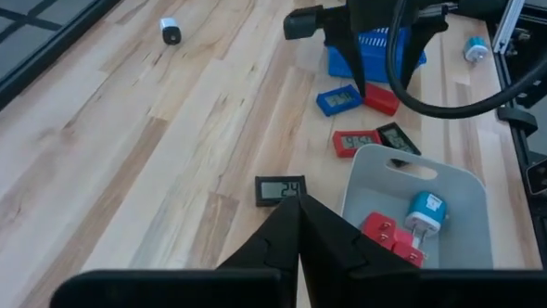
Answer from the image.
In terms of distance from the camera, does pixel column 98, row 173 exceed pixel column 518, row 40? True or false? False
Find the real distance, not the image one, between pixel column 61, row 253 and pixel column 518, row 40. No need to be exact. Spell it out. Thirty-six inches
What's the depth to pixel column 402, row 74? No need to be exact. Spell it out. Twelve inches
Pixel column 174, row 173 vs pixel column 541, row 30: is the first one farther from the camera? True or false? False
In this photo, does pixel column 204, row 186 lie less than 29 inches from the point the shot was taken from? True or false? True
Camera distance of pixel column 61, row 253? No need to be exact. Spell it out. Thirteen inches
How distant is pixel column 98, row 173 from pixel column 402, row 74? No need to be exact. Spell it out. Fifteen inches
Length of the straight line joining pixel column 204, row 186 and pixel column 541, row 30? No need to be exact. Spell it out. Thirty inches
